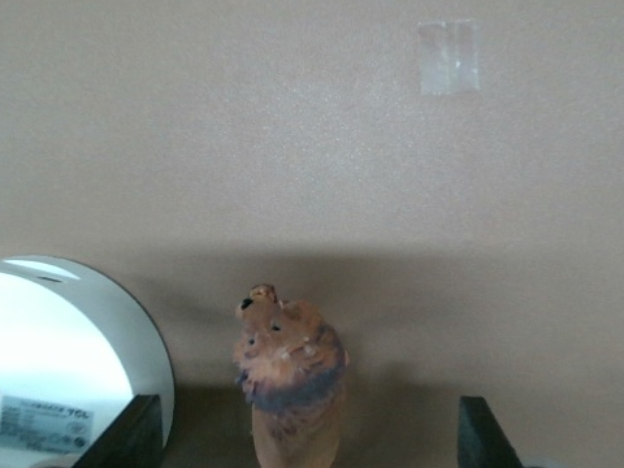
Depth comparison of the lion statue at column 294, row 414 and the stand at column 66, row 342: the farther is the stand.
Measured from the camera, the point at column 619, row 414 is 206 mm away.
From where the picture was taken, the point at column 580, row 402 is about 207 mm away.
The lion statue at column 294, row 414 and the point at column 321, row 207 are 89 mm apart.
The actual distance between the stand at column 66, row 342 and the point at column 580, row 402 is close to 203 mm.
